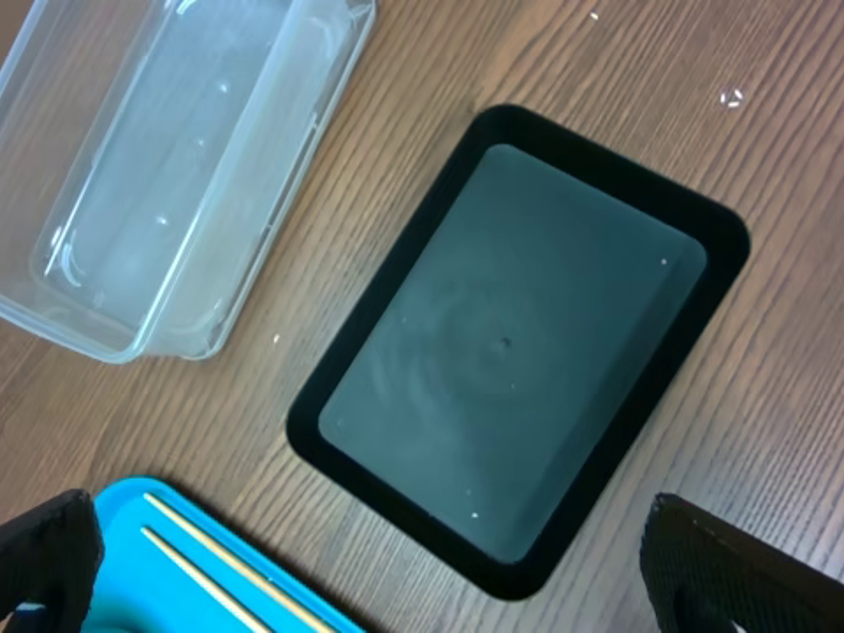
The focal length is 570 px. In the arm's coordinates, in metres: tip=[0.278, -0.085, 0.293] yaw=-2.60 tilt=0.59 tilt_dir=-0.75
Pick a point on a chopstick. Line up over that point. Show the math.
Chopstick: pixel (245, 572)
Where the gripper would land: (449, 425)
Offset right in the image: about -0.143 m
Offset up in the image: about -0.103 m
Image right, in the arm's axes = (cos(yaw), sin(yaw)) = (cos(-2.60), sin(-2.60)) = (-0.857, -0.516)
Image up, in the arm's axes = (-sin(yaw), cos(yaw)) = (0.516, -0.857)
Move = offset right * image right + offset up * image up = -0.143 * (-0.857, -0.516) + (-0.103) * (0.516, -0.857) = (0.069, 0.162) m
New position = tip + move = (0.278, -0.085) + (0.069, 0.162) = (0.347, 0.077) m
Length of the move = sqrt(0.069^2 + 0.162^2) = 0.176 m
Lined up before moving (within 0.02 m)? 0.176 >= 0.02, so no
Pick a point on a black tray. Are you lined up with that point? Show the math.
Black tray: pixel (480, 394)
Where the gripper would land: (449, 425)
Offset right in the image: about 0.022 m
Offset up in the image: about 0.021 m
Image right, in the arm's axes = (cos(yaw), sin(yaw)) = (cos(-2.60), sin(-2.60)) = (-0.857, -0.516)
Image up, in the arm's axes = (-sin(yaw), cos(yaw)) = (0.516, -0.857)
Move = offset right * image right + offset up * image up = 0.022 * (-0.857, -0.516) + 0.021 * (0.516, -0.857) = (-0.008, -0.029) m
New position = tip + move = (0.278, -0.085) + (-0.008, -0.029) = (0.270, -0.114) m
Length of the move = sqrt((-0.008)^2 + (-0.029)^2) = 0.030 m
Lined up (within 0.02 m)? 0.030 >= 0.02, so no
